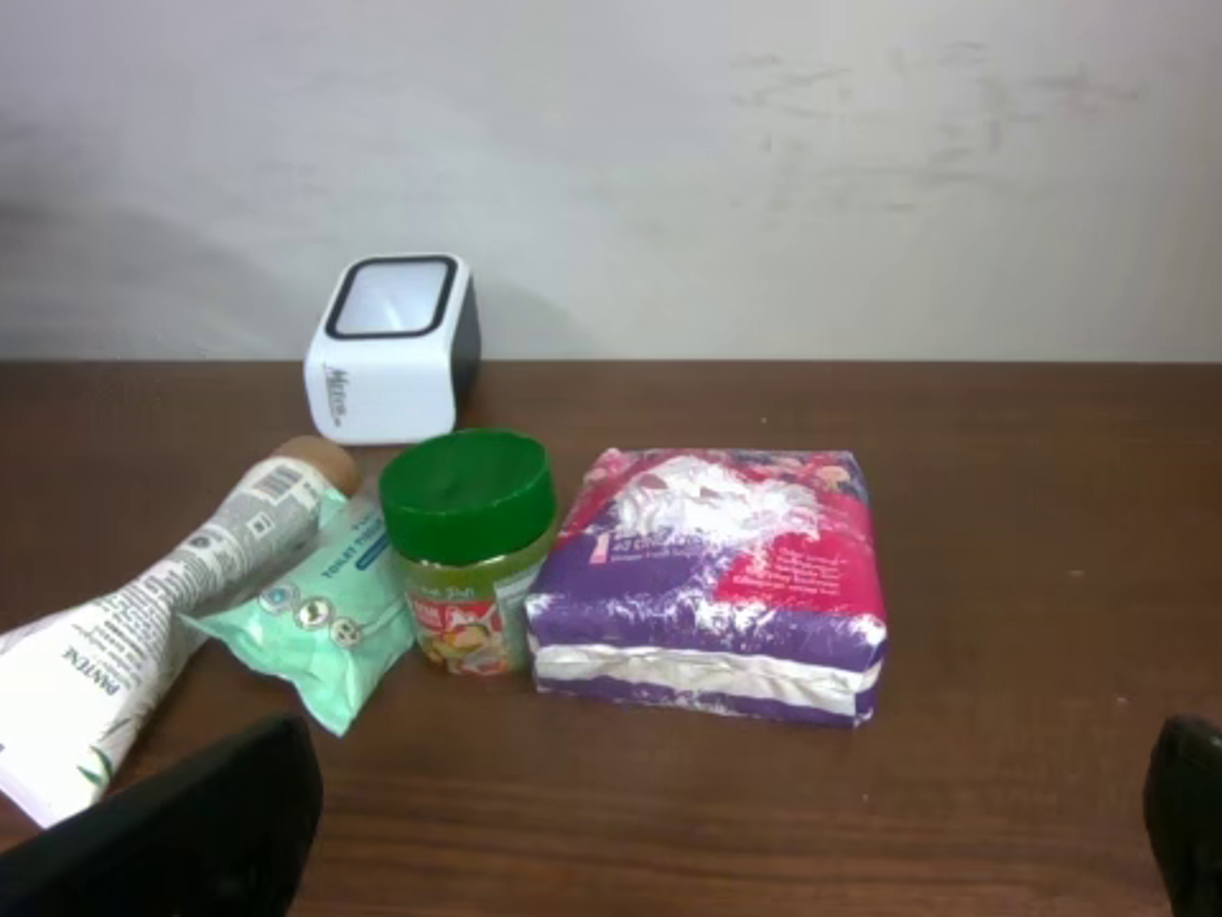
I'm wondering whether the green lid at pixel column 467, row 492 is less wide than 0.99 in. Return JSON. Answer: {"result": false}
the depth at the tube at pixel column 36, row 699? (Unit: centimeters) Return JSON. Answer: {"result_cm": 27.8}
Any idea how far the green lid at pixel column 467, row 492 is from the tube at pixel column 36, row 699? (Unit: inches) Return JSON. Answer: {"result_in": 6.2}
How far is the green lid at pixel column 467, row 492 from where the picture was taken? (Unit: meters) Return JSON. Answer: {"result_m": 0.310}
